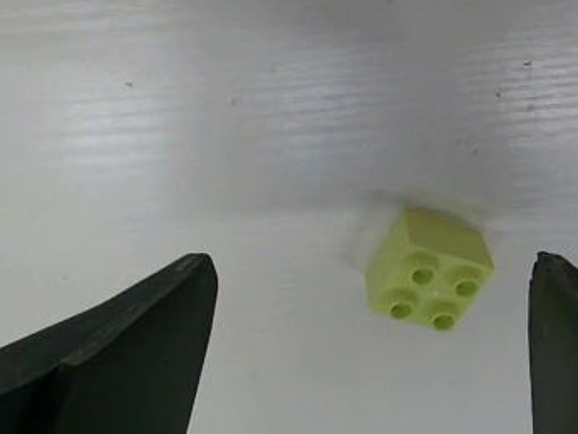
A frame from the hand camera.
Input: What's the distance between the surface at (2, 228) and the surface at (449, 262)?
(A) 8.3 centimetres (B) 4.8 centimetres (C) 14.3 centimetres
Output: C
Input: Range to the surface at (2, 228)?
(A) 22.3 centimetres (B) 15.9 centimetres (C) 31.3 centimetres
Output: A
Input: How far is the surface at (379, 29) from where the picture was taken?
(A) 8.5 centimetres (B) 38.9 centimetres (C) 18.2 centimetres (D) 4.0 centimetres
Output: C
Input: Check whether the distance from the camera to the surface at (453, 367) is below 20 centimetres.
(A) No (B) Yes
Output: A
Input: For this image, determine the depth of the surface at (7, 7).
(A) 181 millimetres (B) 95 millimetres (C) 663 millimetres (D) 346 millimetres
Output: A
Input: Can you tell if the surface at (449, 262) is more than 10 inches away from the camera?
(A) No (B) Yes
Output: A
